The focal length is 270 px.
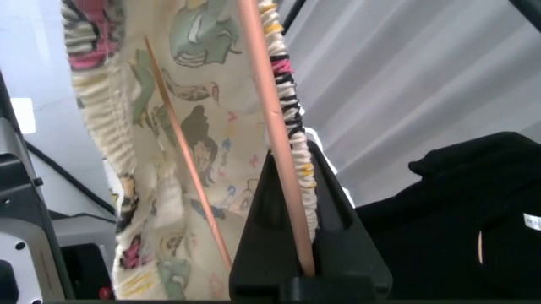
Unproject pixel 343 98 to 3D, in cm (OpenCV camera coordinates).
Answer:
(40.8, -28.4, 150.9)

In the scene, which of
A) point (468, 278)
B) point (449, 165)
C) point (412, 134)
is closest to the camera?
point (468, 278)

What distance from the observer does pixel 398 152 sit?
1.29 m

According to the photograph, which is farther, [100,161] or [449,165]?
[100,161]

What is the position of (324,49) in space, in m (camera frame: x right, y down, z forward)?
(0.310, -0.568, 1.546)

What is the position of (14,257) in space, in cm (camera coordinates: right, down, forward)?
(-25.3, 10.7, 26.8)

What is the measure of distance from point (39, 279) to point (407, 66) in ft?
4.38

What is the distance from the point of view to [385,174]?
136.2 centimetres

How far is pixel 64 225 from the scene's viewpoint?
0.72 meters

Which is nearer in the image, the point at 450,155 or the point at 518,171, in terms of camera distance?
the point at 518,171

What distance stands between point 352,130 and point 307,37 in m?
0.63

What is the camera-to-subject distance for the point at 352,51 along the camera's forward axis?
1.39 meters

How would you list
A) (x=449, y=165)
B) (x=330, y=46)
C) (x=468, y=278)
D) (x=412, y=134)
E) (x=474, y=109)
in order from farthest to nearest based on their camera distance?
(x=330, y=46) → (x=412, y=134) → (x=474, y=109) → (x=449, y=165) → (x=468, y=278)

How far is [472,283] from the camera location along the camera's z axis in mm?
357

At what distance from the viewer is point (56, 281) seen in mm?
289

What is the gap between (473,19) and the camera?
96.8 centimetres

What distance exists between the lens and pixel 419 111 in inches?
46.24

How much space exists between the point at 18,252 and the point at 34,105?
3.589ft

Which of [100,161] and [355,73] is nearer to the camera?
[100,161]

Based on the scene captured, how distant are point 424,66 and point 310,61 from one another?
2.238 feet

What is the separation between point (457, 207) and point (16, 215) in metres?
0.61

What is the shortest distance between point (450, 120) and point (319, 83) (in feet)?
2.41

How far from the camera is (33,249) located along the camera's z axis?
0.931ft
